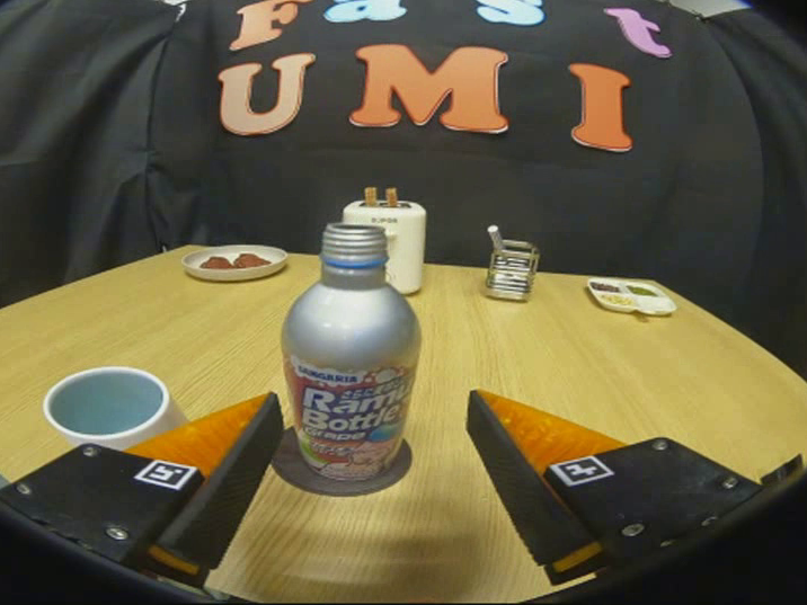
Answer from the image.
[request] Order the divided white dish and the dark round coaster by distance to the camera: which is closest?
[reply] the dark round coaster
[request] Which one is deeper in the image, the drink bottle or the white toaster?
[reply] the white toaster
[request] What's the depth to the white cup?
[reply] 6 inches
